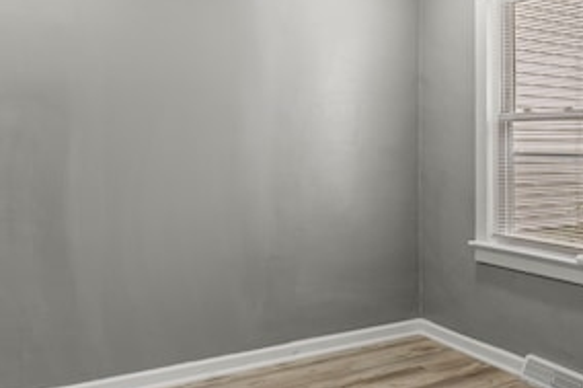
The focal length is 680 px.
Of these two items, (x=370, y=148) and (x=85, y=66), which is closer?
(x=85, y=66)

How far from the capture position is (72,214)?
3333 mm

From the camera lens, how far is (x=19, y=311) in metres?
3.27

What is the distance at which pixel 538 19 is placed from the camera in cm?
336

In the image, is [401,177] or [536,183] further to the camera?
[401,177]

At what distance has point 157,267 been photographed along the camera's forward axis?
3523 millimetres

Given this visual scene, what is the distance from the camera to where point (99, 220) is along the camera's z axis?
11.1ft

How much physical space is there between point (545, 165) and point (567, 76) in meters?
0.47

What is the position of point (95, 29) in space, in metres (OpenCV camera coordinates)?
(-0.89, -0.77, 3.30)

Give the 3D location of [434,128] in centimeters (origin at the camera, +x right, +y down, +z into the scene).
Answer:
(87, -40, 407)

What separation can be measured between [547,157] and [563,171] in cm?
14

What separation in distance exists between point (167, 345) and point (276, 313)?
23.4 inches

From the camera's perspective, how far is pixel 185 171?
355 centimetres

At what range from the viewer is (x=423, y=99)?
13.6ft

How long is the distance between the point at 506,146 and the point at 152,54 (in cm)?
190

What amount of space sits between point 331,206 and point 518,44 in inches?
54.7

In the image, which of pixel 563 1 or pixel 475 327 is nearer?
pixel 563 1

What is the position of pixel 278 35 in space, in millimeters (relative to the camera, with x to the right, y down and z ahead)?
(-64, -867, 3732)

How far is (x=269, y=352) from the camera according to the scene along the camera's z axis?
381 centimetres

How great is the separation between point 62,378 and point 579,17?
2.95 m

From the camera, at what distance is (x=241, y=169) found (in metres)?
3.70
